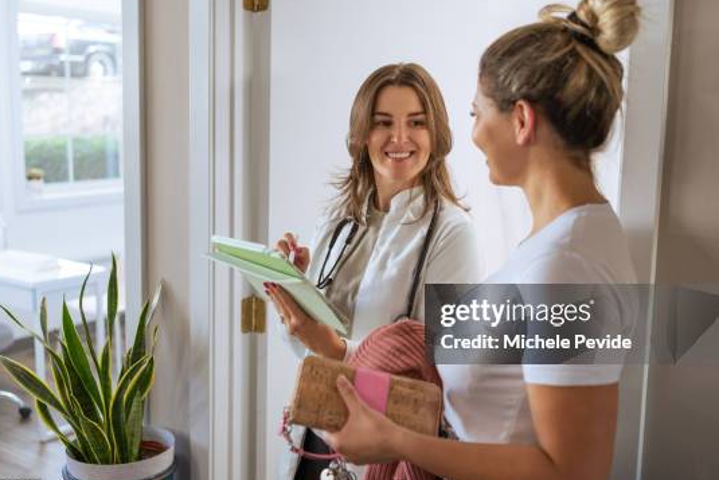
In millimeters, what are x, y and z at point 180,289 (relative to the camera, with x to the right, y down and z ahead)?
(-489, 136, 2199)

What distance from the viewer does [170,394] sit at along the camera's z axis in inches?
89.7

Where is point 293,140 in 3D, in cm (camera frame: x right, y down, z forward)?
(-16, -23, 189)

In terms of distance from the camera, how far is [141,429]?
2229mm

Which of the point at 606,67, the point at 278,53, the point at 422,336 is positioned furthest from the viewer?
the point at 278,53

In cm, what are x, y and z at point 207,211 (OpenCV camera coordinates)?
(-39, -7, 205)

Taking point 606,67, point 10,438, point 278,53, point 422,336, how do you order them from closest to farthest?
point 606,67, point 422,336, point 278,53, point 10,438

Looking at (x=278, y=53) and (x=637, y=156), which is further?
(x=278, y=53)

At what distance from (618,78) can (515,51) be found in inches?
6.5

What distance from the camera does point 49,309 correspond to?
12.9 feet

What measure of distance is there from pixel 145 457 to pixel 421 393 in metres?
1.14

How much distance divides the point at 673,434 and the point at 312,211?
2.88 ft

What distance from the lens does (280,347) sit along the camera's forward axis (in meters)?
2.06

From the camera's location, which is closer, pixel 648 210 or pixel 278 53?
pixel 648 210

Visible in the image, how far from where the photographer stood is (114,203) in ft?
18.5

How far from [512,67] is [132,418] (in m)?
1.43

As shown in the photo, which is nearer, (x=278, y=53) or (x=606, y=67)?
(x=606, y=67)

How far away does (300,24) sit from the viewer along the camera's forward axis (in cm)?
185

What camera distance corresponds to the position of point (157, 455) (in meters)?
2.19

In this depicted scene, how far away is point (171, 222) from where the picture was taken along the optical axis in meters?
2.19

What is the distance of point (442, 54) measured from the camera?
1.44 meters

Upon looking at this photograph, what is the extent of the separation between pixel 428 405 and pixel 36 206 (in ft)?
14.1

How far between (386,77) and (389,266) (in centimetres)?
37
